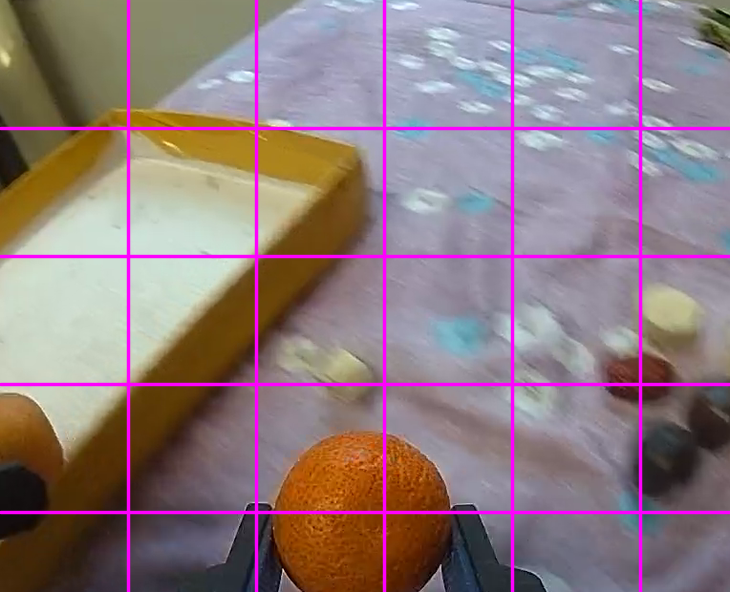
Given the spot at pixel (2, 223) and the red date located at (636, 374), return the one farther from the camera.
the spot at pixel (2, 223)

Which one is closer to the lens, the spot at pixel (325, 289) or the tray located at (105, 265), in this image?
the spot at pixel (325, 289)

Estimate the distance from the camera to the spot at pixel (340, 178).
0.282 m

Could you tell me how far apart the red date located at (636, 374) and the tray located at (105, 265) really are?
0.291 m

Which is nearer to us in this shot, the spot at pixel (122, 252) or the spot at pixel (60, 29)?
the spot at pixel (122, 252)

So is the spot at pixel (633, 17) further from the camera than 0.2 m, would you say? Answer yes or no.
yes

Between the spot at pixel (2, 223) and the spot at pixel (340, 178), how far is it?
0.246 m

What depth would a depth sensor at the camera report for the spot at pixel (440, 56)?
0.455 m

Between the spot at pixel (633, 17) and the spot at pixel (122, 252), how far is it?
0.498 m

